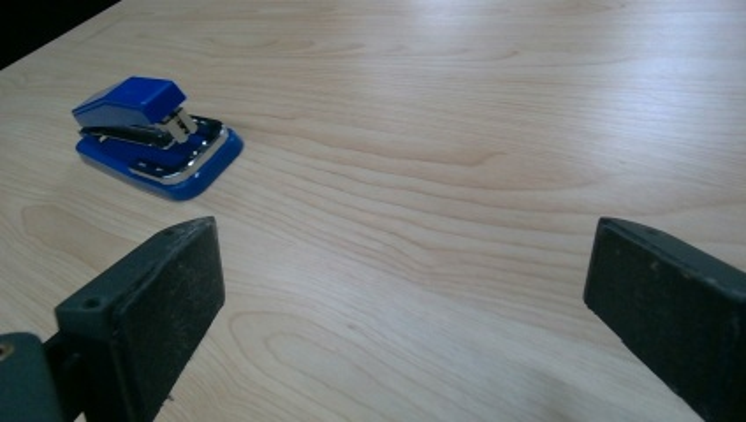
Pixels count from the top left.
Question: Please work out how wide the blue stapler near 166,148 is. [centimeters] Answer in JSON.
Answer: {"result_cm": 8.8}

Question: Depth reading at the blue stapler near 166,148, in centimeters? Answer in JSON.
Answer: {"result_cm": 22.2}

